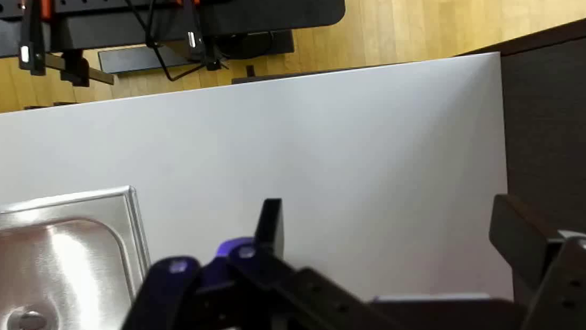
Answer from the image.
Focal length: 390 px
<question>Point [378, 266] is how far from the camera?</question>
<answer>Around 566 mm.</answer>
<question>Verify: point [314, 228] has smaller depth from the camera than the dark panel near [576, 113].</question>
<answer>Nope.</answer>
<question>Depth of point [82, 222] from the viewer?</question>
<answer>Around 521 mm.</answer>
